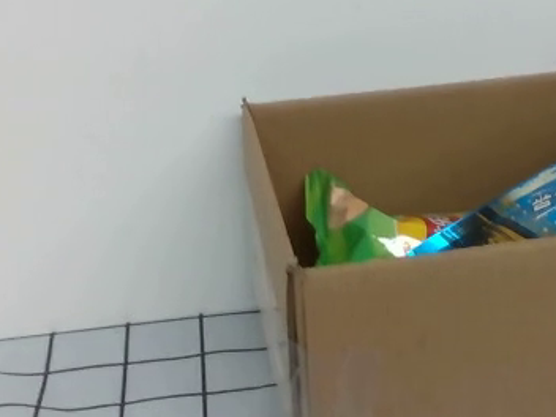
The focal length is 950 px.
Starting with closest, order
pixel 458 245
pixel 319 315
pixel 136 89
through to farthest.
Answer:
1. pixel 319 315
2. pixel 458 245
3. pixel 136 89

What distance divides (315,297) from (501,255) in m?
0.083

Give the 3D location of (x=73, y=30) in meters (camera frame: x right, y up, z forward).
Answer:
(-0.119, 0.104, 0.571)

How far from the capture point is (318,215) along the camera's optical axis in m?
0.584

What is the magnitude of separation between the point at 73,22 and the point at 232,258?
0.609ft

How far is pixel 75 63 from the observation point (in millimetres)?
580

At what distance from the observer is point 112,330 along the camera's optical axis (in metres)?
0.655

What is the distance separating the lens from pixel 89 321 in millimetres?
658

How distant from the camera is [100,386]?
1.965 ft

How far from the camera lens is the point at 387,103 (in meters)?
0.596

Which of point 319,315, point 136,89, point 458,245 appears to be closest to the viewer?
point 319,315

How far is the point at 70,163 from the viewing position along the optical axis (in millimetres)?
607

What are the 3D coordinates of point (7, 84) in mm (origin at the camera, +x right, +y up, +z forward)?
(-160, 73, 580)

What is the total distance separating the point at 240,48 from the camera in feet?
1.925

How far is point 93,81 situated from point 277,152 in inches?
4.65

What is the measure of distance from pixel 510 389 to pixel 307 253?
0.691 feet

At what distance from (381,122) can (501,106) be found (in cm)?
7.9

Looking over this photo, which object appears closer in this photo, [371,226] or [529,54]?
[371,226]

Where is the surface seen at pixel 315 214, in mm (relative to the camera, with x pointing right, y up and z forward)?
(23, -3, 587)

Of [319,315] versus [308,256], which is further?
[308,256]

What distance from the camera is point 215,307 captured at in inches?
26.20

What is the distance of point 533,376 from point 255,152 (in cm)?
19.9

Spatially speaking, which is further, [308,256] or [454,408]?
[308,256]
